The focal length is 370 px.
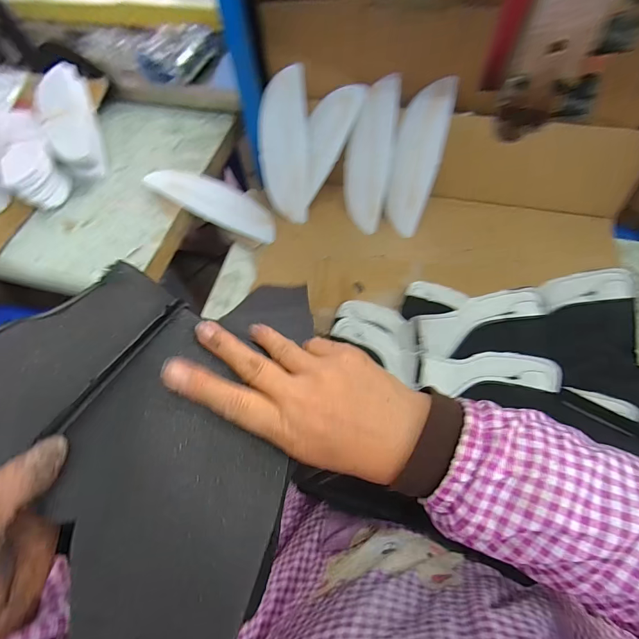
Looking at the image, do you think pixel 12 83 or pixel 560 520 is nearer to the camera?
pixel 560 520

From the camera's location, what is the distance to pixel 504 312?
0.396 m

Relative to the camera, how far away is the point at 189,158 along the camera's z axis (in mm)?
646

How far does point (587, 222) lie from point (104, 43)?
0.960 metres

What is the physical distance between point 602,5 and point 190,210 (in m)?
0.521

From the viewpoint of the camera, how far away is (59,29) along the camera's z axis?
0.822 meters

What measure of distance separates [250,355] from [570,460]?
0.648 ft

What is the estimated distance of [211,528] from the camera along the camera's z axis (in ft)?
0.608

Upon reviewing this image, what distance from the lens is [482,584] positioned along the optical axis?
297 mm

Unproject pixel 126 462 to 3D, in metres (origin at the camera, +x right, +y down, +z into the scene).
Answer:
(-0.105, 0.078, 0.201)

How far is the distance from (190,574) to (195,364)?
4.12 inches

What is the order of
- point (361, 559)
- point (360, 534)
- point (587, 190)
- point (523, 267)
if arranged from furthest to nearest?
point (587, 190) > point (523, 267) > point (360, 534) > point (361, 559)

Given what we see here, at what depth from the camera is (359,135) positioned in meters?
0.566

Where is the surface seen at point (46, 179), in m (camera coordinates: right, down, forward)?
(-0.436, -0.223, 0.591)

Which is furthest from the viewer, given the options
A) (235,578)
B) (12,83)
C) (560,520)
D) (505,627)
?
(12,83)

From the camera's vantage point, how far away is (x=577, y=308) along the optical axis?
0.383 meters

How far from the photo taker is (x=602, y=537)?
0.194 meters

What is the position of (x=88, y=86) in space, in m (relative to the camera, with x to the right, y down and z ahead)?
(-0.427, -0.429, 0.682)

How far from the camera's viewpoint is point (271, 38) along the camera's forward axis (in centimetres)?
50.4

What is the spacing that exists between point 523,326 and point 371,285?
8.43 inches

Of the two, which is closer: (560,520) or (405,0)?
(560,520)

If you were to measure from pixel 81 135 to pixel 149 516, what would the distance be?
2.292 feet

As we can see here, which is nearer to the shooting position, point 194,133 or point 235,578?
point 235,578
